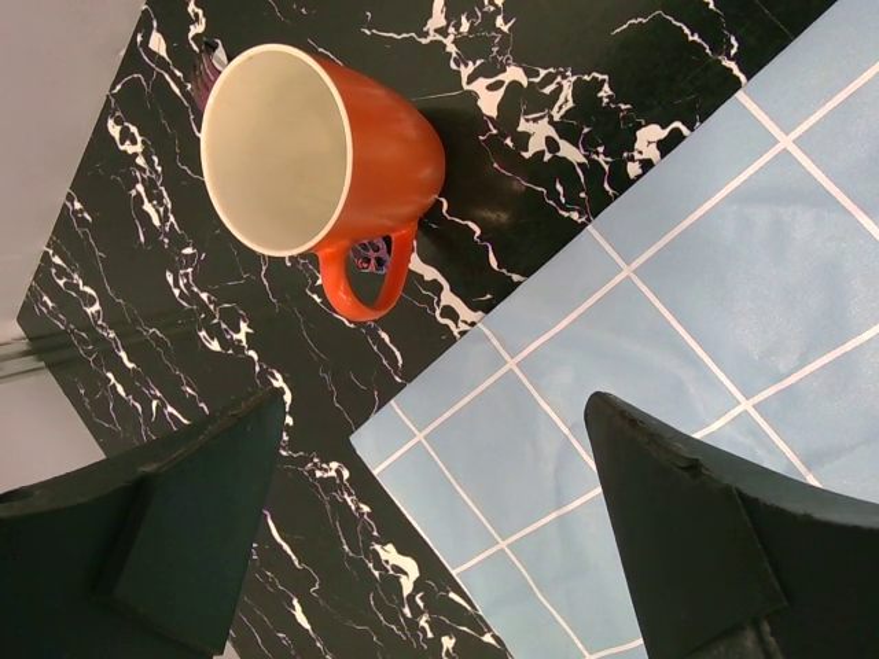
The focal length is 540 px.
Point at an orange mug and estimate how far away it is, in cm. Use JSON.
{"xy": [322, 164], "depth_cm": 28.9}
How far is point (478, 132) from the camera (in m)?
0.28
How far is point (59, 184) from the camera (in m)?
0.45
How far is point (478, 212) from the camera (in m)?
0.29
